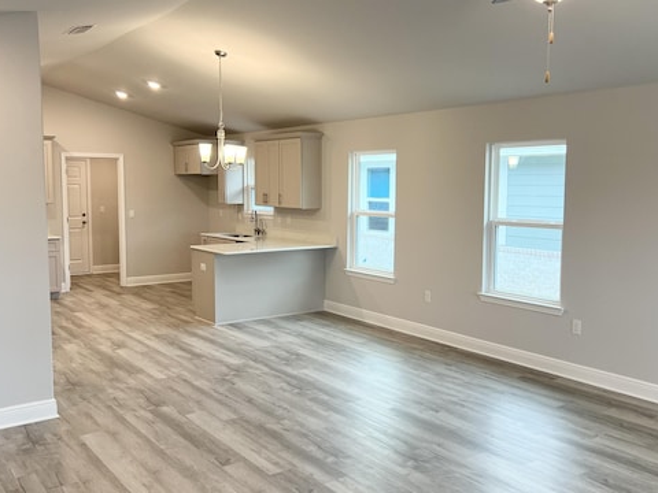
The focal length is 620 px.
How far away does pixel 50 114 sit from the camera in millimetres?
8721

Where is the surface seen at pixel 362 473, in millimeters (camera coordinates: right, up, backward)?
(180, -1215, -3300)

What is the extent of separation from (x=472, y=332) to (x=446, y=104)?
2157 mm

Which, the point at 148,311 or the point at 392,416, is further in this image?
the point at 148,311

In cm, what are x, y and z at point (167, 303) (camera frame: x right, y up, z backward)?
(-211, -75, -810)

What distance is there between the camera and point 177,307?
7818mm

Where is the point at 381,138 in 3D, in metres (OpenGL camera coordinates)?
(0.57, 1.16, -6.65)

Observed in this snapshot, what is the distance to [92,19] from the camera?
4.60 meters

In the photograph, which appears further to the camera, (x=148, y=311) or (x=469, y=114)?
(x=148, y=311)

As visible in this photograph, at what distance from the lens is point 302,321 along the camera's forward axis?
23.1 ft

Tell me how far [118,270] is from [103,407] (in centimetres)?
703

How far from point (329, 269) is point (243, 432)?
12.6 feet

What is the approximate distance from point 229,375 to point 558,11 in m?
3.54

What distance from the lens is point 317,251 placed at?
24.7ft

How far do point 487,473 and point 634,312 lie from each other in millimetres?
2016

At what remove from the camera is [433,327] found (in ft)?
20.4

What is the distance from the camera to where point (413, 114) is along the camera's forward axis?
20.5 ft

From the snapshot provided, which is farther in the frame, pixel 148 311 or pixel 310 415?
pixel 148 311

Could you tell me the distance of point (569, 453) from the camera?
3.55 metres

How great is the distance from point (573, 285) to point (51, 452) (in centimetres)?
392

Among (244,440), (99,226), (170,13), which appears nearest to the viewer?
(244,440)

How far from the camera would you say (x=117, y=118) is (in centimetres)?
922

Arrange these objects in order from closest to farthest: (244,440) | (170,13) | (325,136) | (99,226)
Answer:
(244,440) < (170,13) < (325,136) < (99,226)
